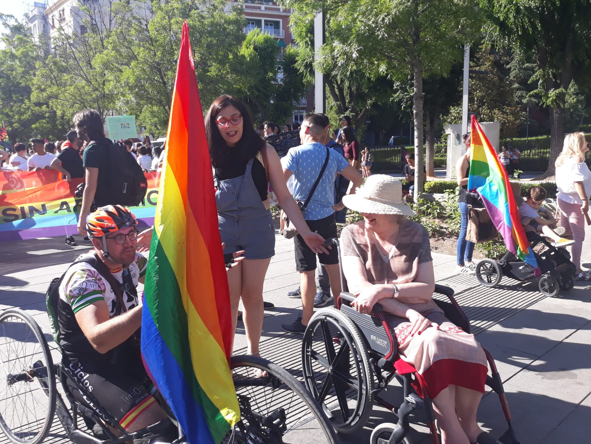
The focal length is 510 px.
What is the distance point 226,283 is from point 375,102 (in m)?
29.6

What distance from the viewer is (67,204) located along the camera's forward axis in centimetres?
890

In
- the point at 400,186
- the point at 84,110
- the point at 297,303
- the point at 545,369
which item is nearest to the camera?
the point at 400,186

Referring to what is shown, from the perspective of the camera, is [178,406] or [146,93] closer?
[178,406]

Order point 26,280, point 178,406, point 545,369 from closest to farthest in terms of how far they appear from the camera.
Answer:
1. point 178,406
2. point 545,369
3. point 26,280

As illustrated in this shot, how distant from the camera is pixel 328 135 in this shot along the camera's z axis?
16.2ft

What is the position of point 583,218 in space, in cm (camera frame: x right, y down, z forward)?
(339, -4, 599)

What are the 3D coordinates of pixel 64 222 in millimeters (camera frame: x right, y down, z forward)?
(-4006, 16, 8836)

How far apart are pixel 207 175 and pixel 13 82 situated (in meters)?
41.8

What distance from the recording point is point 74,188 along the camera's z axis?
28.6 ft

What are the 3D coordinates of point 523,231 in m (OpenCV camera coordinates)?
(2.36, 0.10, 5.27)

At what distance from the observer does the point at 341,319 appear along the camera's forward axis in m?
2.88

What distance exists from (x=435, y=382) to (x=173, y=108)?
5.79ft

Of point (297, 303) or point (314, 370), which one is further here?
point (297, 303)

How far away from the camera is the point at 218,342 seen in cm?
208

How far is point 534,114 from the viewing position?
154 feet

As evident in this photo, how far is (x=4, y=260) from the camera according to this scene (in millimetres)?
8047

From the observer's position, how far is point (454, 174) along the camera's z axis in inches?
824

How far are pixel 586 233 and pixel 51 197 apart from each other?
9.16 meters

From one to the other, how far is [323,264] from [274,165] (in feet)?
5.46

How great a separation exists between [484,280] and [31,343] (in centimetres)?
481

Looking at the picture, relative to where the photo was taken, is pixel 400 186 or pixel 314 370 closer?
pixel 400 186

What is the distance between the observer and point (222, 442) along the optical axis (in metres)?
2.18
